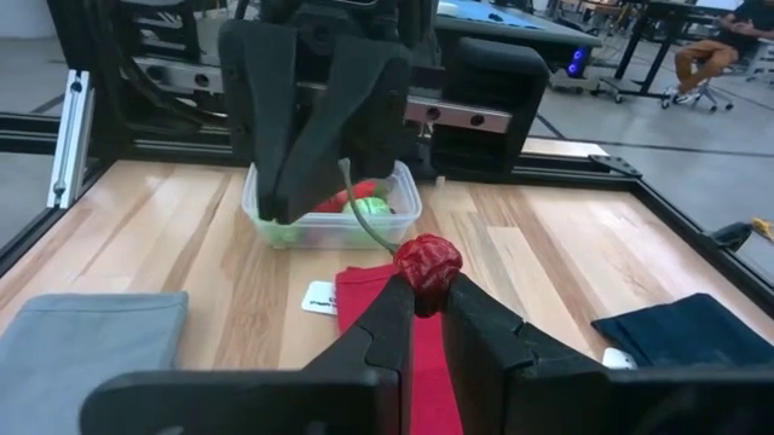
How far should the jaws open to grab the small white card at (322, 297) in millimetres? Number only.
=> 26
